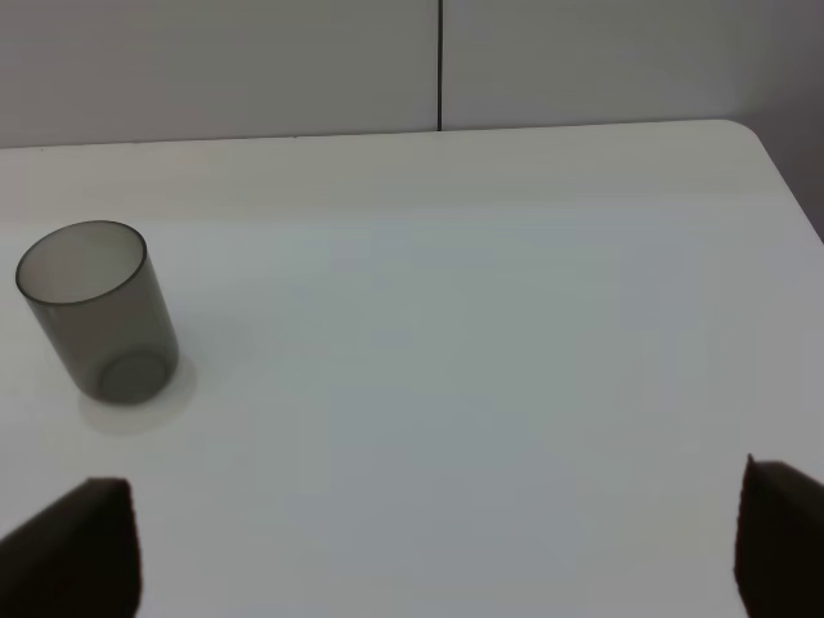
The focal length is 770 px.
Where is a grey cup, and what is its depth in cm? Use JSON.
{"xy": [86, 282], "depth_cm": 45.6}
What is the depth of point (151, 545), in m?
0.404
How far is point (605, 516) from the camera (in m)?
0.404
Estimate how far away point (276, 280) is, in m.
0.544
